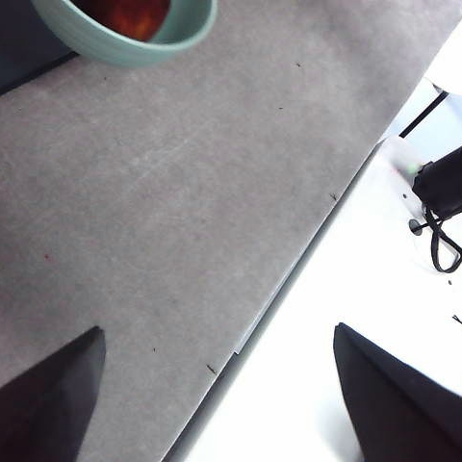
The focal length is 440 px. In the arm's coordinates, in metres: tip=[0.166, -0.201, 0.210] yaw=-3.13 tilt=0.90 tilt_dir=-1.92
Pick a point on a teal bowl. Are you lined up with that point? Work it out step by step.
Teal bowl: pixel (110, 42)
Spot straight below the gripper: (103, 401)
Gap right in the picture ≈ -0.037 m
Gap up in the picture ≈ 0.200 m
Picture right, in the arm's axes = (cos(yaw), sin(yaw)) = (cos(-3.13), sin(-3.13)) = (-1.000, -0.012)
Picture up, in the arm's axes = (-sin(yaw), cos(yaw)) = (0.012, -1.000)
Move = gap right * picture right + gap up * picture up = -0.037 * (-1.000, -0.012) + 0.200 * (0.012, -1.000) = (0.039, -0.200) m
New position = tip + move = (0.166, -0.201) + (0.039, -0.200) = (0.205, -0.401) m
Distance to move = sqrt(0.039^2 + (-0.200)^2) = 0.204 m
Lined up (within 0.02 m)? 0.204 >= 0.02, so no
